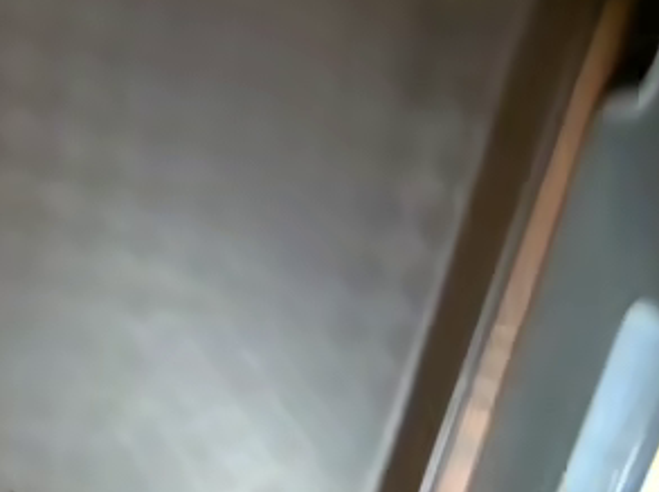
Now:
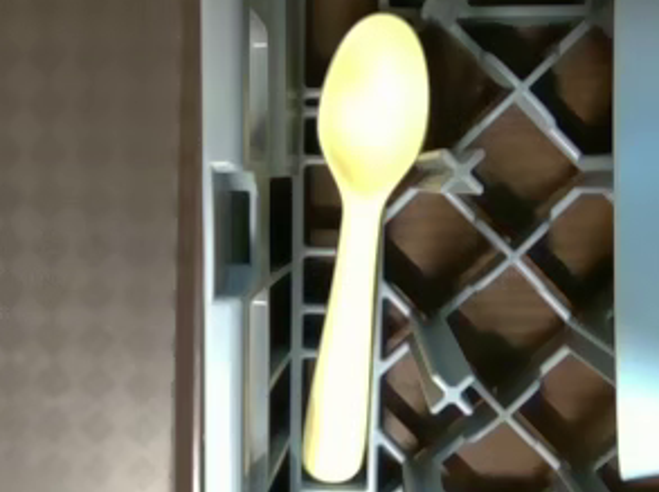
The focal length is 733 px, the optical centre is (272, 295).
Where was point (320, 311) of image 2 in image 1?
out of view
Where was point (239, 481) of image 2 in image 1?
out of view
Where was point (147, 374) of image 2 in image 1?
[385, 342]
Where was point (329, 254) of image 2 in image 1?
out of view
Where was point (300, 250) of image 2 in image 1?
out of view
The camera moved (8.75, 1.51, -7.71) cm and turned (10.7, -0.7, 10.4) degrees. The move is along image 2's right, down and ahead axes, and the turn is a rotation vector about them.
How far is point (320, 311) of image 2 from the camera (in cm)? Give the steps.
Same point in image 1: out of view, so can't triangulate
Estimated depth ≈ 25.2 cm
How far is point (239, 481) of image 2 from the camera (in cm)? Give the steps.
Same point in image 1: out of view, so can't triangulate
Estimated depth ≈ 17.8 cm
